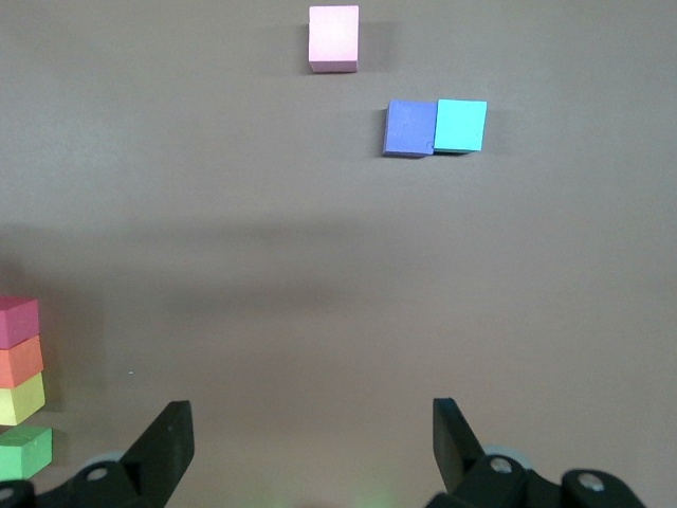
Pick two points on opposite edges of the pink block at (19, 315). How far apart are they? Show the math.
Real size ~ 6.7 cm
Endpoints: (19, 297), (19, 342)
Apparent size = 342 - 297 = 45 px
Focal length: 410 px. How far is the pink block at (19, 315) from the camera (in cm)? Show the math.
Distance = focal length * real size / apparent size = 410 * 6.7 / 45 = 61.0 cm
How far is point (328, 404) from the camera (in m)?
0.650
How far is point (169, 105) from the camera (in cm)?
57.2
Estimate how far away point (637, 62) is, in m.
0.527
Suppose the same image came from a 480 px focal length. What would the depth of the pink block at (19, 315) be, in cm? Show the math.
Distance = focal length * real size / apparent size = 480 * 6.7 / 45 = 71.5 cm
